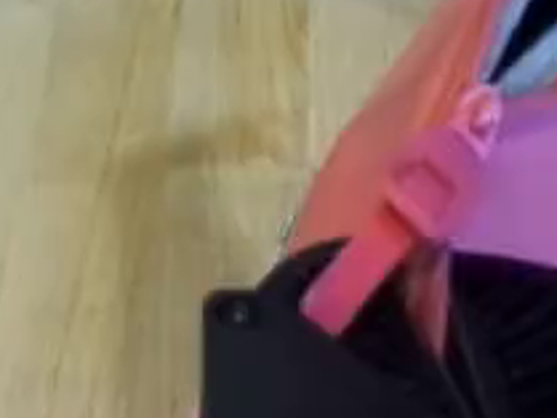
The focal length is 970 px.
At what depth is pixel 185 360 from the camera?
28.0 centimetres

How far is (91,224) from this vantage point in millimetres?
305

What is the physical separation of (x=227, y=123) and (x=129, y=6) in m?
0.067

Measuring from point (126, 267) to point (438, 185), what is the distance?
0.132m

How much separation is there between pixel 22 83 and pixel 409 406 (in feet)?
0.758

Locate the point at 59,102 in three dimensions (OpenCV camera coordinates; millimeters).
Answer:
(-76, -37, 330)

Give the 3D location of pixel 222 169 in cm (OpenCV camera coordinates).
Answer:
(-1.8, -1.3, 31.3)

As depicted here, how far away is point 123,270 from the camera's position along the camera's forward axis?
29.6 cm

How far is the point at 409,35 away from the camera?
0.337 metres

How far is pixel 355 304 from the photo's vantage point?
6.69 inches

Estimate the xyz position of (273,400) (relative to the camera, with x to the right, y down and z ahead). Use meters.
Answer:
(-0.001, 0.028, 0.144)

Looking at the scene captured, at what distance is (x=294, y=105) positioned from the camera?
324mm

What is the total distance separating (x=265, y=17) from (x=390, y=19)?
44 mm

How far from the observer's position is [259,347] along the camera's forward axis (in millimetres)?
155

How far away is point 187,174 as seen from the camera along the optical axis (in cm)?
31.3

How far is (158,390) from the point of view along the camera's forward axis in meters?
0.277

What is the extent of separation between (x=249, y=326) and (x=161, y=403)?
12.4 centimetres
